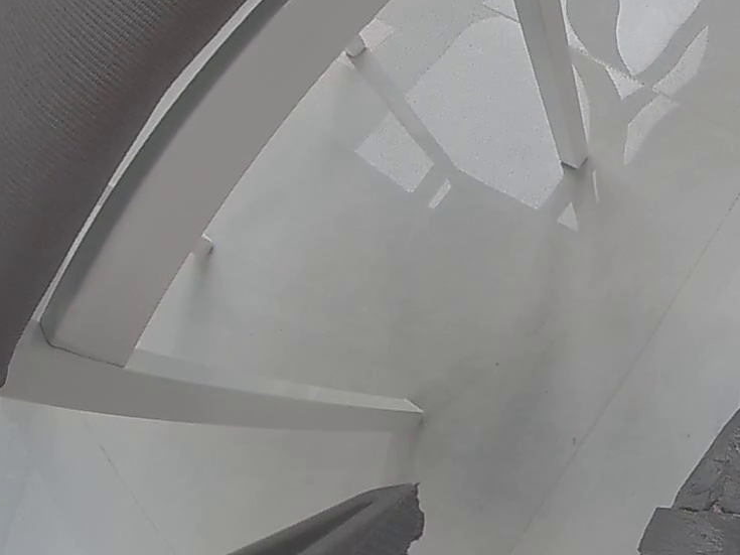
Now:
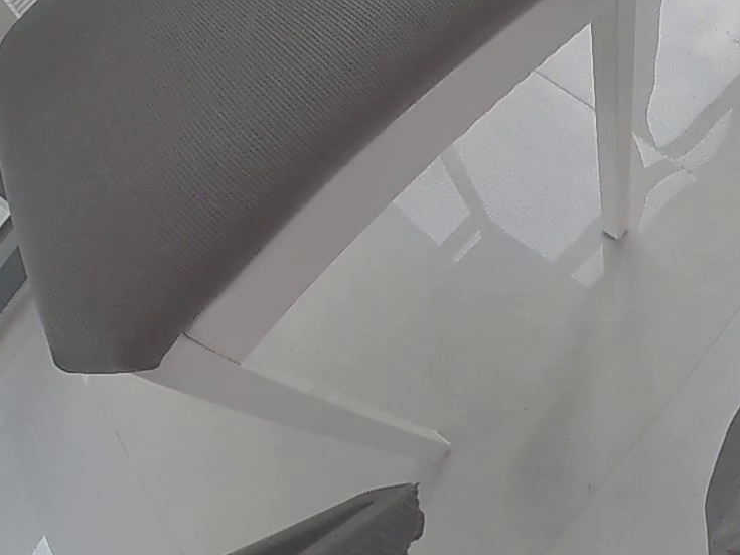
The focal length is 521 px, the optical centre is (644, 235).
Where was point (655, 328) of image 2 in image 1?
[629, 261]
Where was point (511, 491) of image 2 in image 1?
[494, 452]
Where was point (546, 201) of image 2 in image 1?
[497, 138]
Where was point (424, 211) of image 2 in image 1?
[370, 166]
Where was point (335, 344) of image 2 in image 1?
[296, 322]
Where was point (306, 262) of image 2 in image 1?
[168, 239]
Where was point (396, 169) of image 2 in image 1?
[254, 114]
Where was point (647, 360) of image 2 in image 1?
[623, 295]
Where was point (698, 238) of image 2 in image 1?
[666, 157]
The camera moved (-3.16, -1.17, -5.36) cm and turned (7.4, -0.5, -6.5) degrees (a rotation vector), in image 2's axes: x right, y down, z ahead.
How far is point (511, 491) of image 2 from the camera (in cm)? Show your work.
In image 1: (494, 452)
Lens distortion: too large to triangulate
Depth ≈ 50.3 cm
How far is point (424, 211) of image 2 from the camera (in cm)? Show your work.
In image 1: (370, 166)
Lens distortion: too large to triangulate
Depth ≈ 64.8 cm
